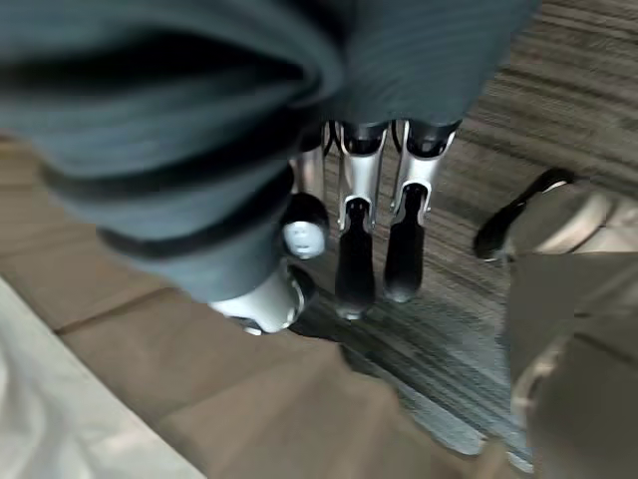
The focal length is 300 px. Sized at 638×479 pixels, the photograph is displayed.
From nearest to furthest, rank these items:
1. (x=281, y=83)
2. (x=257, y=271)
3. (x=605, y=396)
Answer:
(x=281, y=83)
(x=257, y=271)
(x=605, y=396)

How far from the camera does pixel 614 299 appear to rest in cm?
19.8

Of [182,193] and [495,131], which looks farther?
[495,131]

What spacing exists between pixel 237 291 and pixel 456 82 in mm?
89

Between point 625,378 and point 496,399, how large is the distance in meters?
0.55

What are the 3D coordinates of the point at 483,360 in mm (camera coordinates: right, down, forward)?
(352, 221, 615)

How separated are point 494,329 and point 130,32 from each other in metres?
0.70

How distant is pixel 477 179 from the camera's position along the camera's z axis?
21.75 inches

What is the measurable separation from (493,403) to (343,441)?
1.406 ft

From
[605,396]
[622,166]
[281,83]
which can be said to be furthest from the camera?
[622,166]

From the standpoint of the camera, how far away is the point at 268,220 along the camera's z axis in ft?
0.26

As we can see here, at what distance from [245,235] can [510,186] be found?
0.59 metres

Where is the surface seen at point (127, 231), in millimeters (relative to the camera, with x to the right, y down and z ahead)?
(-41, -5, 67)

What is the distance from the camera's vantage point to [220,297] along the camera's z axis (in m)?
0.10

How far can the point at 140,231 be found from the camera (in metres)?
0.07

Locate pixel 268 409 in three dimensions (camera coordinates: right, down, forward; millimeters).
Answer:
(-54, 200, 383)

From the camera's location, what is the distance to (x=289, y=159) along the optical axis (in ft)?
0.23

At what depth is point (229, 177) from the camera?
0.06 meters

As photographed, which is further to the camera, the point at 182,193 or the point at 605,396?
the point at 605,396

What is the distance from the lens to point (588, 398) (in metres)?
0.17

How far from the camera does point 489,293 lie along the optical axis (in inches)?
23.07

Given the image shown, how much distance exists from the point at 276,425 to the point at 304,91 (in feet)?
1.29
